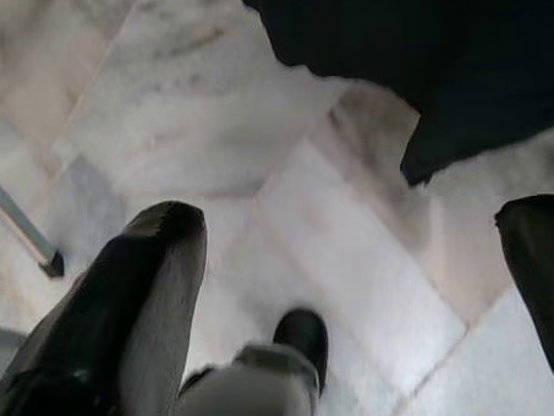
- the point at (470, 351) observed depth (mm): 616
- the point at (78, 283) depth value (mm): 69
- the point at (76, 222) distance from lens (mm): 716
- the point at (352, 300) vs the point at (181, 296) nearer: point at (181, 296)
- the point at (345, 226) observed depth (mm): 651
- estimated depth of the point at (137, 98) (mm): 716
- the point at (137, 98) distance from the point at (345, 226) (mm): 354
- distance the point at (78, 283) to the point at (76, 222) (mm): 698
